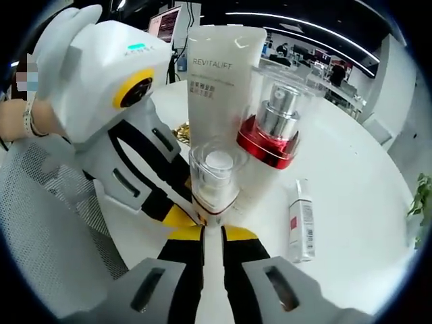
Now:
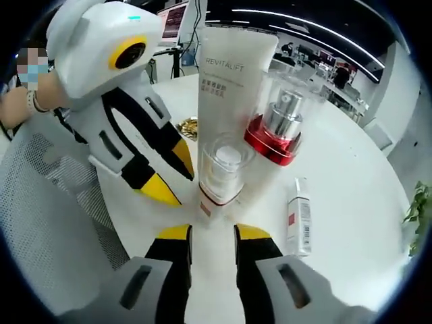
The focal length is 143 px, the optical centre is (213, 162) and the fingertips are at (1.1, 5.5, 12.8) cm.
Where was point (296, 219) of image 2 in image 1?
[299, 223]
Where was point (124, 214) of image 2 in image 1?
[123, 227]
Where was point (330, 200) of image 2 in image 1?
[332, 200]
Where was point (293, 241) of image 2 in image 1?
[296, 246]
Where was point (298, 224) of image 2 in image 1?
[300, 228]
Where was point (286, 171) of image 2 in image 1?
[285, 173]
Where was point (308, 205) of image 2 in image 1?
[311, 207]
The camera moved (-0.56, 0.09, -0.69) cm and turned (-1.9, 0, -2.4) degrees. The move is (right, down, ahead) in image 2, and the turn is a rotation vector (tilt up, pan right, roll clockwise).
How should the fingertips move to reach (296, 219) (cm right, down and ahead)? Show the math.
In image 1: (299, 223)
Lens distortion: too large to triangulate
Estimated depth: about 15.3 cm
Right of the camera: about 10.8 cm
Down from the camera: about 7.5 cm
From the fingertips = (right, down, depth) - fingertips = (10.8, 7.5, 15.3) - (1.1, 5.5, 12.8) = (9.7, 2.0, 2.5) cm
Is that point where the fingertips would close? no
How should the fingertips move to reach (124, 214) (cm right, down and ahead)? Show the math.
In image 1: (123, 227)
Lens distortion: too large to triangulate
Estimated depth: about 16.1 cm
Right of the camera: about -12.4 cm
Down from the camera: about 7.2 cm
From the fingertips = (right, down, depth) - fingertips = (-12.4, 7.2, 16.1) - (1.1, 5.5, 12.8) = (-13.5, 1.7, 3.3) cm
Is that point where the fingertips would close? no
